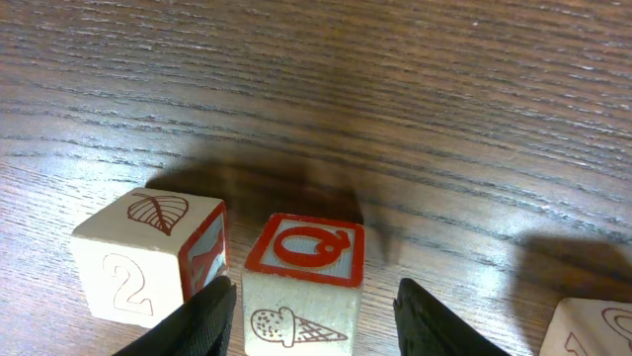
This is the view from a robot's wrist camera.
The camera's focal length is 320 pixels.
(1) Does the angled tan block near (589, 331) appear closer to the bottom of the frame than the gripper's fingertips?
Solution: yes
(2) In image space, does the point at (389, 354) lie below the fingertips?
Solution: yes
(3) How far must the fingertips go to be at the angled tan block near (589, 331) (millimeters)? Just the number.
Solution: 79
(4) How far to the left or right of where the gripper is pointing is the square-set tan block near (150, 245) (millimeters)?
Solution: left: 41
